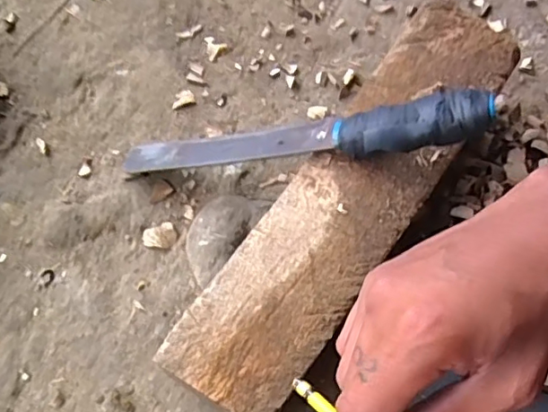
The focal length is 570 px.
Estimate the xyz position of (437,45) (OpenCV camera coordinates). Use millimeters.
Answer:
(154, -145, 553)

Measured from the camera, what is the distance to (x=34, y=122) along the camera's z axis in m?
0.656

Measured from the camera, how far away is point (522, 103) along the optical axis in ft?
2.131

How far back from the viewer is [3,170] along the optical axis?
63.3 centimetres

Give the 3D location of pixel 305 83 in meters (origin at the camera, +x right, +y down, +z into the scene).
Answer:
(0.037, -0.132, 0.667)

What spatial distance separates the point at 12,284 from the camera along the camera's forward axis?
588 millimetres

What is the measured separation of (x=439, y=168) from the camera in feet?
1.689

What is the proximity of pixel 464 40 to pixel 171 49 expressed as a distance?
1.072 feet

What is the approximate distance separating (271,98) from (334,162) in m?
0.181

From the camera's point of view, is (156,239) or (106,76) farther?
(106,76)

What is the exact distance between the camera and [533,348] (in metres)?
0.213

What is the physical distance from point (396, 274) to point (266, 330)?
229 mm

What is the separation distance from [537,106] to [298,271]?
0.367 metres

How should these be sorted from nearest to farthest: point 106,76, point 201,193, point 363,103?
point 363,103, point 201,193, point 106,76

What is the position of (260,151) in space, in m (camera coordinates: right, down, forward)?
(-0.011, -0.046, 0.531)

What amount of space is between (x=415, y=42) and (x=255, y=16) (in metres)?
0.227

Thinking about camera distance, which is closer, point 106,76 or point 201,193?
point 201,193

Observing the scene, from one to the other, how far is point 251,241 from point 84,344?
21.0 cm

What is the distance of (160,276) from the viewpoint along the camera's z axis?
1.876 ft

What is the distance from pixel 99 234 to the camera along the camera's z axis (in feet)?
1.935

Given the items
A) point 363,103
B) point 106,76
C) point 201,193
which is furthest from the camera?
point 106,76

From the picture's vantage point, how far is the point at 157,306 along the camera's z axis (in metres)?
0.560
